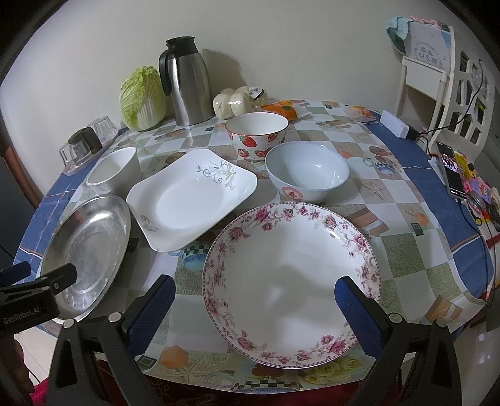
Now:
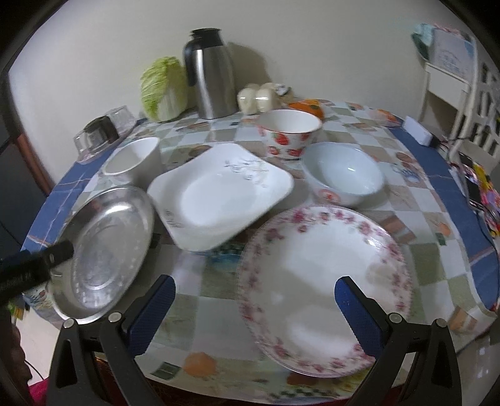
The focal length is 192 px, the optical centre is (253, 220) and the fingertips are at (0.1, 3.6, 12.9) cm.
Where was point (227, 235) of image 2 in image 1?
[195, 236]
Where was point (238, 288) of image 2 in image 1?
[204, 283]
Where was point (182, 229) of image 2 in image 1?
[157, 232]
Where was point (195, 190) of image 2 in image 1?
[169, 195]
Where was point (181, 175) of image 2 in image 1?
[156, 182]
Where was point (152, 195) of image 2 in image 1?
[130, 202]
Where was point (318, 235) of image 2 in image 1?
[283, 231]
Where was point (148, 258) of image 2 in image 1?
[126, 261]
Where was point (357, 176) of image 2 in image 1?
[323, 172]
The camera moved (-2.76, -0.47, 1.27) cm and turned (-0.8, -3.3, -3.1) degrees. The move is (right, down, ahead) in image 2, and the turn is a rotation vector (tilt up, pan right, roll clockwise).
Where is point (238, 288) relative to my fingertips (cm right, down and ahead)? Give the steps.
Same point in image 1: (204, 283)
Lens distortion: too large to triangulate
Depth by eye ≈ 16.2 cm
Right of the camera ≈ -1.3 cm
Down from the camera ≈ 6.0 cm
From the fingertips = (right, down, depth) − fingertips = (-1.3, 6.0, 16.2) − (0.1, 3.6, 12.9) = (-1.4, 2.4, 3.3) cm
Between the fingers? no
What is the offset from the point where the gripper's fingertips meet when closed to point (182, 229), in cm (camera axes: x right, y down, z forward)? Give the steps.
Same point in image 1: (157, 232)
Lens distortion: too large to triangulate
Depth by eye ≈ 22.2 cm
Right of the camera ≈ -8.5 cm
Down from the camera ≈ 1.1 cm
From the fingertips = (right, down, depth) − fingertips = (-8.5, 1.1, 22.2) − (0.1, 3.6, 12.9) = (-8.6, -2.5, 9.3) cm
Between the fingers? no
